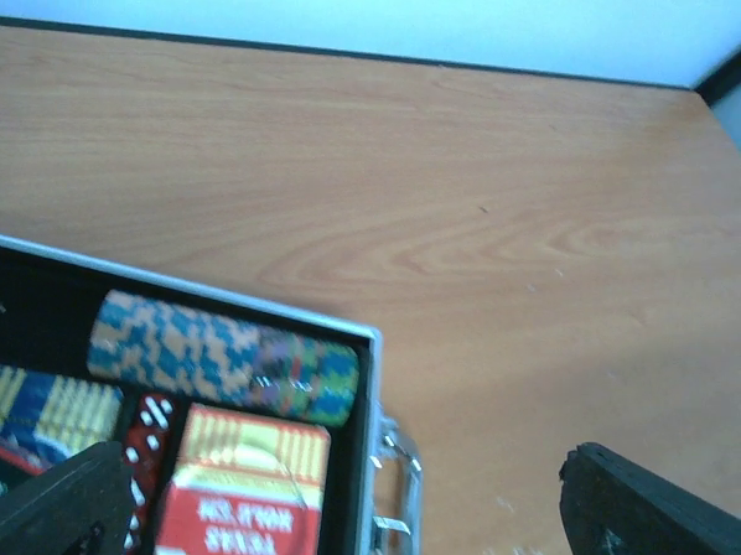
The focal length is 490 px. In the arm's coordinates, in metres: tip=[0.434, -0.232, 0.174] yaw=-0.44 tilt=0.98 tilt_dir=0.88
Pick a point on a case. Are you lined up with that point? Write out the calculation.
Case: at (24, 297)
Spot straight below the gripper: (243, 522)
Offset right in the image ~ -0.110 m
Offset up in the image ~ 0.092 m
Image right, in the arm's axes = (cos(yaw), sin(yaw)) = (cos(-0.44), sin(-0.44)) = (0.905, -0.426)
Image up, in the arm's axes = (-sin(yaw), cos(yaw)) = (0.426, 0.905)
Move = offset right * image right + offset up * image up = -0.110 * (0.905, -0.426) + 0.092 * (0.426, 0.905) = (-0.060, 0.130) m
Goal = tip + move = (0.434, -0.232) + (-0.060, 0.130) = (0.374, -0.102) m
Distance to move = sqrt((-0.060)**2 + 0.130**2) = 0.143 m
Lined up (within 0.02 m)? 0.143 >= 0.02, so no
